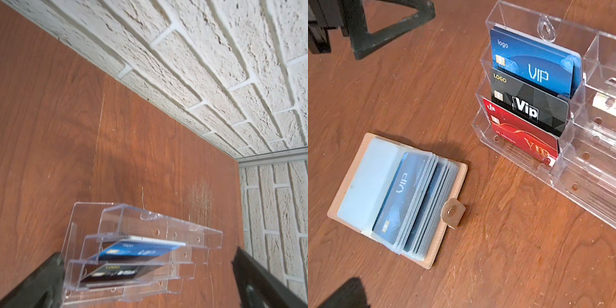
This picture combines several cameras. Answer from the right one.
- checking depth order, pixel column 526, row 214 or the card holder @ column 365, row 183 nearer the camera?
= pixel column 526, row 214
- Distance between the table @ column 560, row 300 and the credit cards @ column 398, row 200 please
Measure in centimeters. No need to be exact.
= 18
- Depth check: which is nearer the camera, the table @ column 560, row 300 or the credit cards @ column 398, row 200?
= table
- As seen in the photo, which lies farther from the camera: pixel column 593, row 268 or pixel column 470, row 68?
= pixel column 470, row 68
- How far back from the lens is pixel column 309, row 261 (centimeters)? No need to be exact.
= 41
